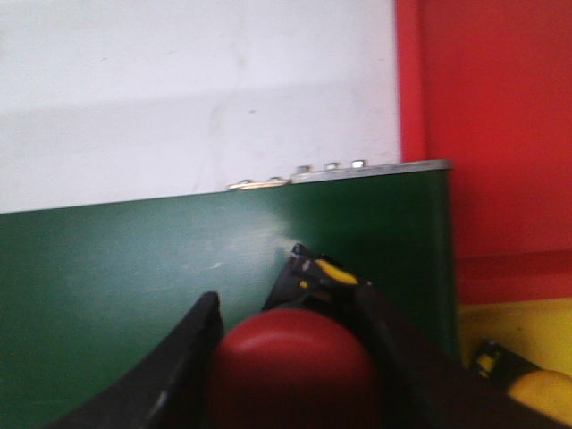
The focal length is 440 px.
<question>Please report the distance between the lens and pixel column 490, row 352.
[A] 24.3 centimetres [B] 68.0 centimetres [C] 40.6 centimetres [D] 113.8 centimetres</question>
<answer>[A] 24.3 centimetres</answer>
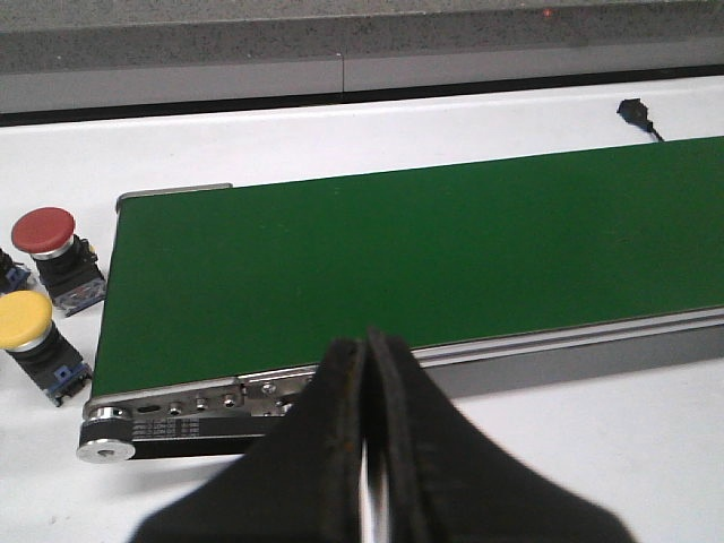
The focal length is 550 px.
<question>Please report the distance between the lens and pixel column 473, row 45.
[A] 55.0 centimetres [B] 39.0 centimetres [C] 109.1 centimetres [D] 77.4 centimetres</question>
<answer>[A] 55.0 centimetres</answer>
